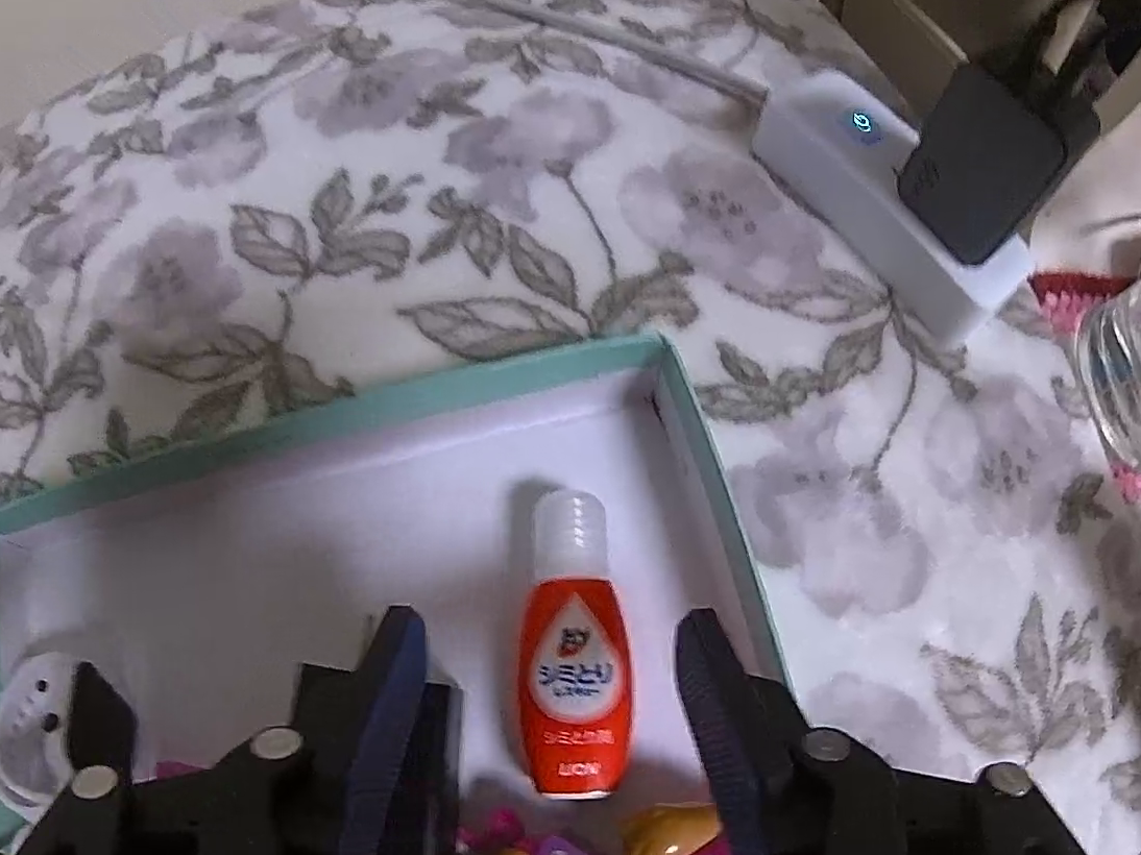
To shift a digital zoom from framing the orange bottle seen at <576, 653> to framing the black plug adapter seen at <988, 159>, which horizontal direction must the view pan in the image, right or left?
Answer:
right
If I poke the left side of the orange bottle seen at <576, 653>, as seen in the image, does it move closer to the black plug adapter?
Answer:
yes
